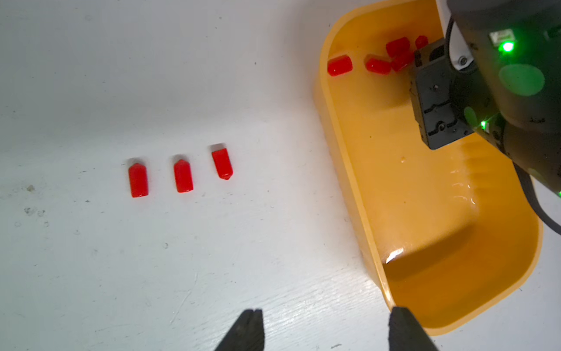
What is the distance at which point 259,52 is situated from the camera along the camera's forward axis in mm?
259

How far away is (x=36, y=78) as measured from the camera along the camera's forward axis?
241 mm

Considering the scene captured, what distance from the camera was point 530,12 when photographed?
0.263 feet

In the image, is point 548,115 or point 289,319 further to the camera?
point 289,319

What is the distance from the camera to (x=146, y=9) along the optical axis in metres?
0.248

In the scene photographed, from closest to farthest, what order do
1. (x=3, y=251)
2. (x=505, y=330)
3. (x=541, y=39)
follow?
(x=541, y=39) < (x=3, y=251) < (x=505, y=330)

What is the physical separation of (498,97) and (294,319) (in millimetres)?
232

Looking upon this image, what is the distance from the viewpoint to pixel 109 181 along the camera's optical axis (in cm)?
24.8

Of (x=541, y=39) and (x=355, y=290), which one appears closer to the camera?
(x=541, y=39)

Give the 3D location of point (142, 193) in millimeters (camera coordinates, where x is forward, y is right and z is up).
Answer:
(245, -101, -12)

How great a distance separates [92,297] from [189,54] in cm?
18.8

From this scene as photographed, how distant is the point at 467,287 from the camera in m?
0.246

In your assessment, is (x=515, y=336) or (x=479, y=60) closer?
(x=479, y=60)

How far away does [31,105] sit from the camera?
0.241m

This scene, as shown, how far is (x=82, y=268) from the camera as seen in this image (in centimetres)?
24.8

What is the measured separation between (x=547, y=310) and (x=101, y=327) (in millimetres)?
449

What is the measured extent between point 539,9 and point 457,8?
1.06 inches

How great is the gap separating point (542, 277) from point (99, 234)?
44.8 centimetres

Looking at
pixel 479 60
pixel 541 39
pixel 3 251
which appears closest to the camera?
pixel 541 39

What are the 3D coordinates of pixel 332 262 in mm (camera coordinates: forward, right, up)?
(272, 51, -74)

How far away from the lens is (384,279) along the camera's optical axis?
0.213m

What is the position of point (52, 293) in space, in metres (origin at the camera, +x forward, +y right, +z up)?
(0.246, -0.159, -0.078)
